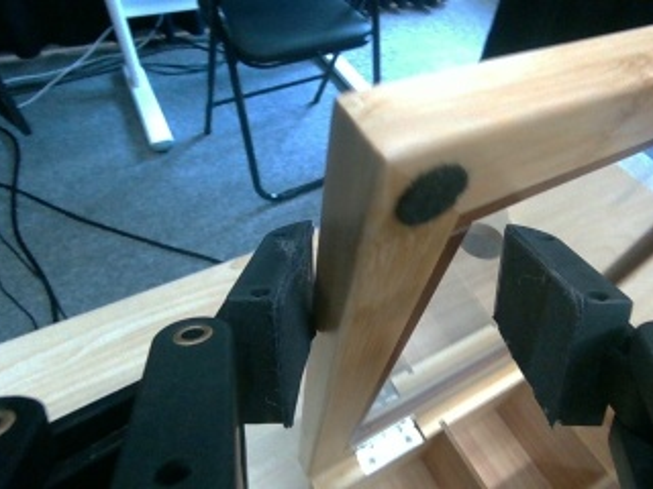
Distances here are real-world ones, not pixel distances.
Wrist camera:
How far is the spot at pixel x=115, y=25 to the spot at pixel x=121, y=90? 0.8 ft
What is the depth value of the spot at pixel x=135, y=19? 5.7 ft
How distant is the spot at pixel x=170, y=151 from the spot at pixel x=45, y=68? 2.2 ft
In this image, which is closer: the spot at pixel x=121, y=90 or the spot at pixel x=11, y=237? the spot at pixel x=11, y=237
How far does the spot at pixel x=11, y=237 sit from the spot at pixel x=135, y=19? 3.3 ft
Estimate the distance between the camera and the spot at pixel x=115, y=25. 4.6 ft
